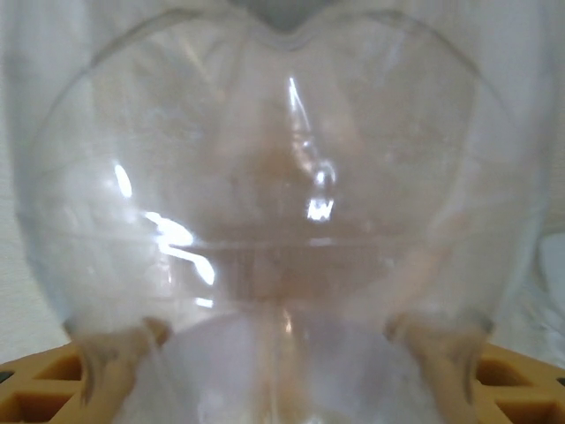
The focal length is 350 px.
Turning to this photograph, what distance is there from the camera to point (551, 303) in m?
0.125

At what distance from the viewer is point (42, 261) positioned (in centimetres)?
12.3

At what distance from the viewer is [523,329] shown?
12.7 centimetres

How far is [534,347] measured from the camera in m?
0.128

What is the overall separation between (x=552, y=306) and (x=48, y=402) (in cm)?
15.2

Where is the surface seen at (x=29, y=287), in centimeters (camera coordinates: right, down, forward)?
(-9.0, 2.8, 12.3)

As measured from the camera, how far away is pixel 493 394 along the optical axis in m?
0.057

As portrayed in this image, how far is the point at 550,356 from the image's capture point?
12.8 centimetres

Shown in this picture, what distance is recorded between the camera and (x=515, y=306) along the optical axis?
124 mm

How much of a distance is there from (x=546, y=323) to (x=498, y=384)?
7.7 centimetres

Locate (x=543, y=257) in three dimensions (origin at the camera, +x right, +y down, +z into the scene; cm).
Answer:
(9.2, 1.7, 12.1)

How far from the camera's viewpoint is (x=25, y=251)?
0.122 metres

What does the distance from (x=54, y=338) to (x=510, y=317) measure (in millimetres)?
167
